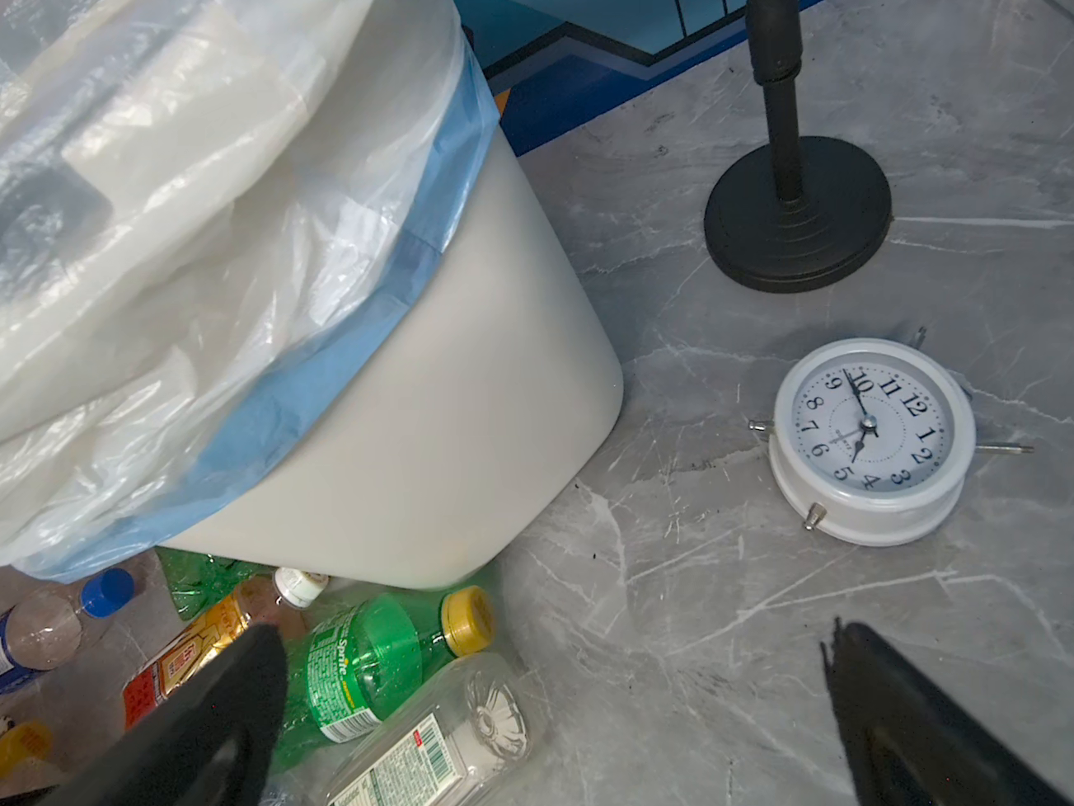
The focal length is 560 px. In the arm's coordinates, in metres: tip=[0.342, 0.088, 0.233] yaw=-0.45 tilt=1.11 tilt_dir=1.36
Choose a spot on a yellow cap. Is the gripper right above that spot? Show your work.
Yellow cap: at (466, 609)
Going straight down, the gripper lands at: (748, 699)
Gap right in the picture ≈ -0.132 m
Gap up in the picture ≈ 0.039 m
Picture right, in the arm's axes = (cos(yaw), sin(yaw)) = (cos(-0.45), sin(-0.45)) = (0.900, -0.435)
Picture up, in the arm's axes = (-sin(yaw), cos(yaw)) = (0.435, 0.900)
Move = gap right · picture right + gap up · picture up = -0.132 · (0.900, -0.435) + 0.039 · (0.435, 0.900) = (-0.102, 0.093) m
Goal = tip + move = (0.342, 0.088) + (-0.102, 0.093) = (0.240, 0.181) m
Distance to move = √((-0.102)² + 0.093²) = 0.138 m
Lined up (within 0.02 m)? 0.138 ≥ 0.02, so no
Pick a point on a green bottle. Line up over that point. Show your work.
Green bottle: at (368, 657)
Going straight down, the gripper lands at: (748, 699)
Gap right in the picture ≈ -0.183 m
Gap up in the picture ≈ 0.019 m
Picture right, in the arm's axes = (cos(yaw), sin(yaw)) = (cos(-0.45), sin(-0.45)) = (0.900, -0.435)
Picture up, in the arm's axes = (-sin(yaw), cos(yaw)) = (0.435, 0.900)
Move = gap right · picture right + gap up · picture up = -0.183 · (0.900, -0.435) + 0.019 · (0.435, 0.900) = (-0.156, 0.097) m
Goal = tip + move = (0.342, 0.088) + (-0.156, 0.097) = (0.186, 0.185) m
Distance to move = √((-0.156)² + 0.097²) = 0.184 m
Lined up before moving (within 0.02 m)? 0.184 ≥ 0.02, so no
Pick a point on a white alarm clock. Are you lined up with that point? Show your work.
White alarm clock: at (873, 423)
Going straight down, the gripper lands at: (748, 699)
Gap right in the picture ≈ 0.081 m
Gap up in the picture ≈ 0.098 m
Picture right, in the arm's axes = (cos(yaw), sin(yaw)) = (cos(-0.45), sin(-0.45)) = (0.900, -0.435)
Picture up, in the arm's axes = (-sin(yaw), cos(yaw)) = (0.435, 0.900)
Move = gap right · picture right + gap up · picture up = 0.081 · (0.900, -0.435) + 0.098 · (0.435, 0.900) = (0.116, 0.053) m
Goal = tip + move = (0.342, 0.088) + (0.116, 0.053) = (0.458, 0.141) m
Distance to move = √(0.116² + 0.053²) = 0.128 m
Lined up (within 0.02 m)? 0.128 ≥ 0.02, so no
